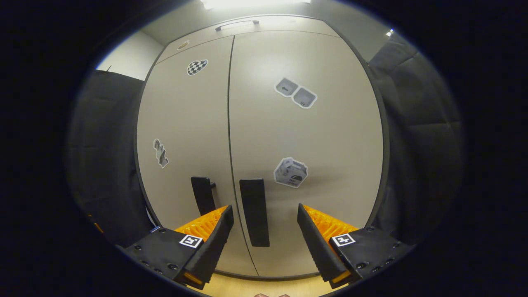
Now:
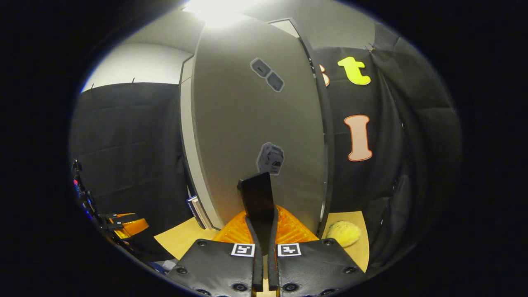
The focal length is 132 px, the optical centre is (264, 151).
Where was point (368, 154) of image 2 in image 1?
hidden
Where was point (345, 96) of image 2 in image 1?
hidden
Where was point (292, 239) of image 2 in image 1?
on the gripper
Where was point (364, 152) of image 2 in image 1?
hidden
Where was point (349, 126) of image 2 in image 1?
hidden
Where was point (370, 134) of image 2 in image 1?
hidden
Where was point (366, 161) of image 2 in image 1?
hidden
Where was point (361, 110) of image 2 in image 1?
hidden
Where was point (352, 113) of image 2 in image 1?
hidden
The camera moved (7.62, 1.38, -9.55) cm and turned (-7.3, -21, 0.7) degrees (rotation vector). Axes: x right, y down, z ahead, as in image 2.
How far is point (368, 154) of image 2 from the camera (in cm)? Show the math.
In image 1: hidden, so can't triangulate
Depth ≈ 61.5 cm
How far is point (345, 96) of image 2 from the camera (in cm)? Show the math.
In image 1: hidden, so can't triangulate
Depth ≈ 60.9 cm
